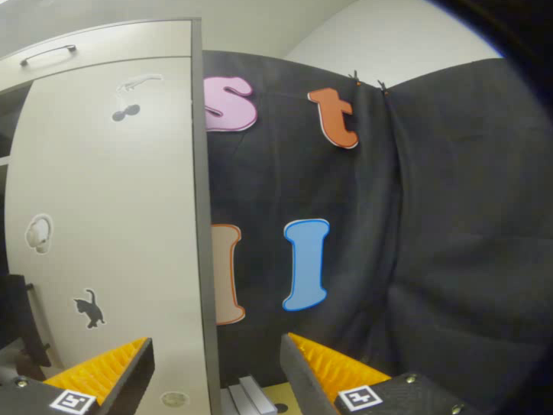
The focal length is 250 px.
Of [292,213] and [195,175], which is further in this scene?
[292,213]

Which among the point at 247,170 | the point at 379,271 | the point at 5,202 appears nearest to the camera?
the point at 5,202

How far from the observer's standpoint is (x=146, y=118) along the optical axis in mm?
243

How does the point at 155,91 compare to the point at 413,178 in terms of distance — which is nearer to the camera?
the point at 155,91

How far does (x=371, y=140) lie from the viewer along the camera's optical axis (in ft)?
2.563

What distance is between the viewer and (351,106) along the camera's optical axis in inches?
31.50

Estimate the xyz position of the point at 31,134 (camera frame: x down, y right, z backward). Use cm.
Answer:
(-12.2, -28.5, -17.6)

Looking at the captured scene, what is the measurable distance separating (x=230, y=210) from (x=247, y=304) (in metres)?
0.292

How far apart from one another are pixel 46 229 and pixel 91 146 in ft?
0.394

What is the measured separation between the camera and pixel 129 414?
57mm

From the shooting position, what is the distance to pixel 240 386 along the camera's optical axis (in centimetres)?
37.8

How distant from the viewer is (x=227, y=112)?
0.618 meters

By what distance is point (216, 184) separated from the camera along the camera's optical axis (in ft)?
1.941

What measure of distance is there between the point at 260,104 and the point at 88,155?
0.556 m

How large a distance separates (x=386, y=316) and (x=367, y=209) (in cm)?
45.9

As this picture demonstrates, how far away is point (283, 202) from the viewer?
0.657m

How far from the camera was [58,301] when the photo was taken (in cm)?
17.2

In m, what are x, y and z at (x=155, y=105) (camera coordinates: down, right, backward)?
(-0.146, -0.135, -0.249)

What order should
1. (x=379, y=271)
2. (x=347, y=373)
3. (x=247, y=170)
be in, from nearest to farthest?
1. (x=347, y=373)
2. (x=247, y=170)
3. (x=379, y=271)

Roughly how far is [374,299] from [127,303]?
80.6cm

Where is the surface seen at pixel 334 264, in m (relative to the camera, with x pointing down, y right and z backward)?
(0.186, 0.183, -0.715)

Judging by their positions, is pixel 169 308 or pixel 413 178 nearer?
pixel 169 308

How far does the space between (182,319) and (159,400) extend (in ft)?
0.529
